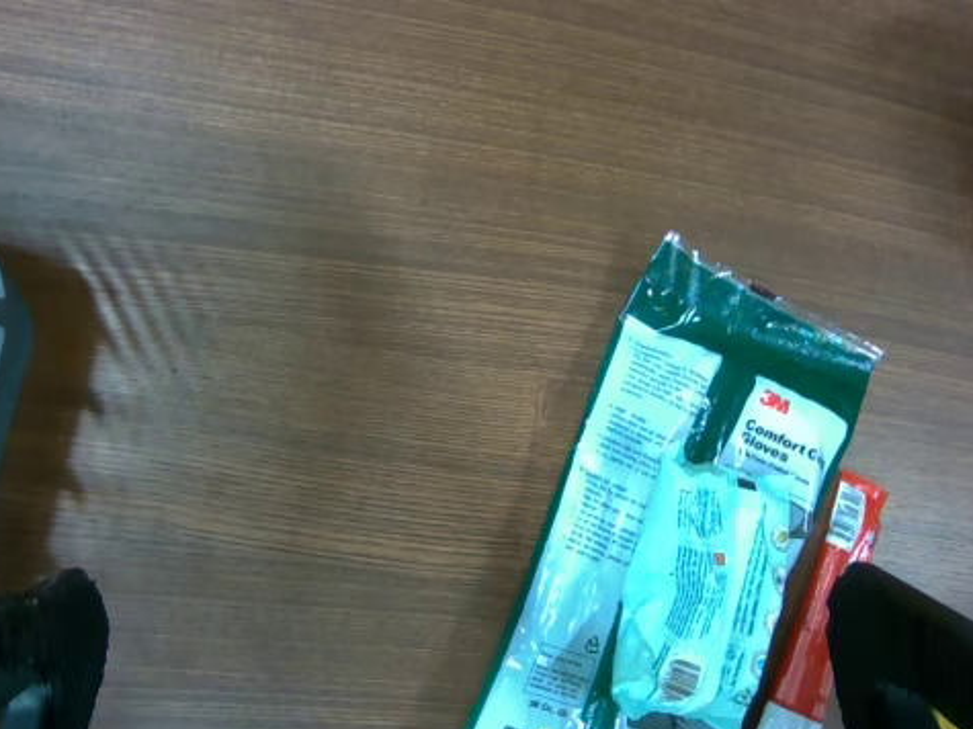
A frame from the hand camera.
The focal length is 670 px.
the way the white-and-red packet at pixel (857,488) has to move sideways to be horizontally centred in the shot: left.
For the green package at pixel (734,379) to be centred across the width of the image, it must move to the left.
